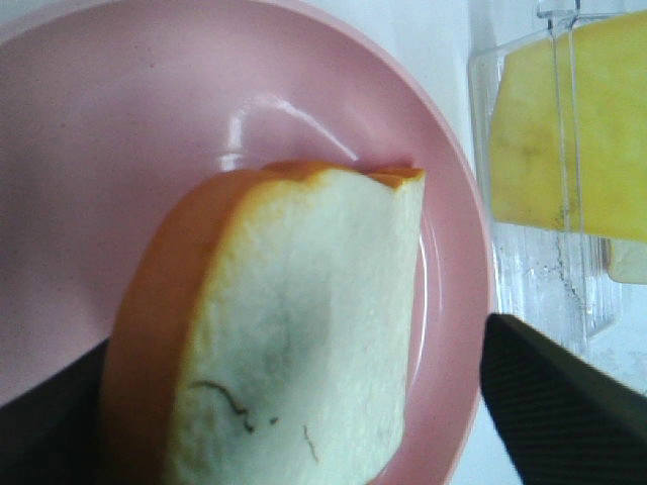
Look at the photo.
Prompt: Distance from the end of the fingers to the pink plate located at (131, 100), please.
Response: 0.087 meters in a straight line.

